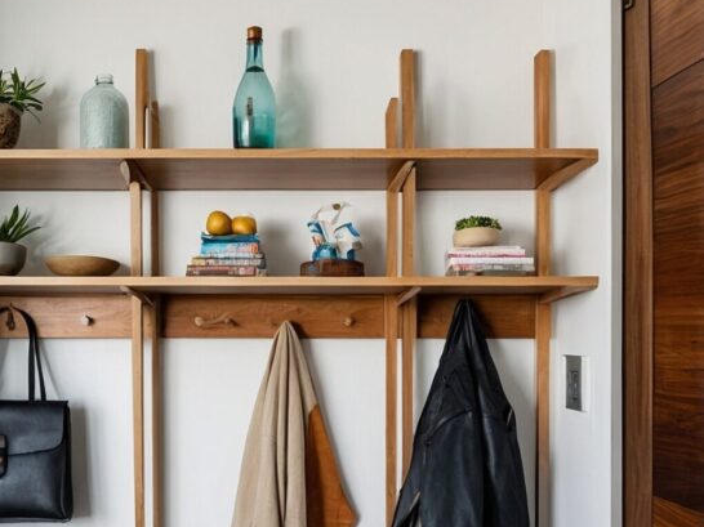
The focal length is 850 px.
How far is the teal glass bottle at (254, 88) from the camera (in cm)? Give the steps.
Endpoints: (254, 26), (253, 149)
Physical size ≈ 31.0 cm
Size in the image = √((254 - 253)² + (149 - 26)²) = 123 px
Distance = focal length · physical size / size in the image = 850 · 31.0 / 123 = 214.2 cm
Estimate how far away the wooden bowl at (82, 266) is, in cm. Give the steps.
Endpoints: (46, 265), (120, 265)
Physical size ≈ 18.5 cm
Size in the image = 120 - 46 = 74 px
Distance = focal length · physical size / size in the image = 850 · 18.5 / 74 = 212.5 cm
